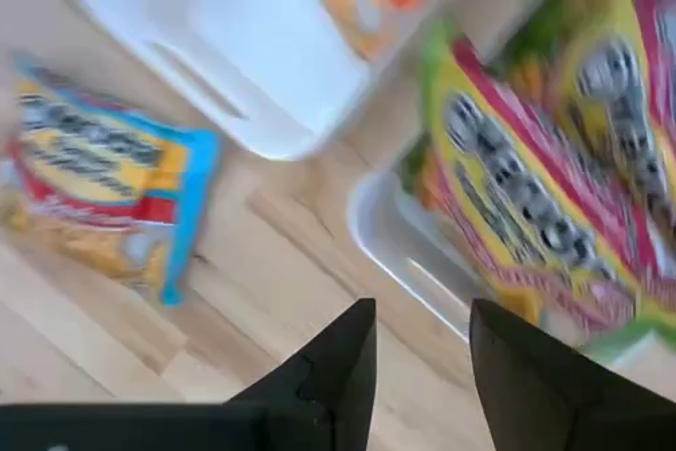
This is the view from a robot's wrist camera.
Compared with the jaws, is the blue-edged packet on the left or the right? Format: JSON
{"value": "left"}
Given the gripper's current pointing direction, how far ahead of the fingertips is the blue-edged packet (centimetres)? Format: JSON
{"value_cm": 16.0}
